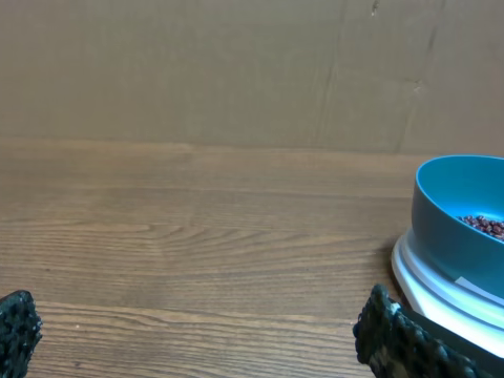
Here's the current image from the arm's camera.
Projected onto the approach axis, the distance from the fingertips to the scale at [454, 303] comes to 13.7 centimetres.
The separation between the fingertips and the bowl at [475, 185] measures 38.3 centimetres.
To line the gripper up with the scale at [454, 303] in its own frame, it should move 20.4 centimetres to the right and 13.3 centimetres down.
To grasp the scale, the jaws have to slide right.
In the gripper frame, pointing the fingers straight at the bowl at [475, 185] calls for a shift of 28.2 centimetres to the right and 7.8 centimetres down.
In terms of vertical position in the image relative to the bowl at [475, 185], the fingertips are further down.
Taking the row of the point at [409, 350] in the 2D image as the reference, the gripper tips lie above it.
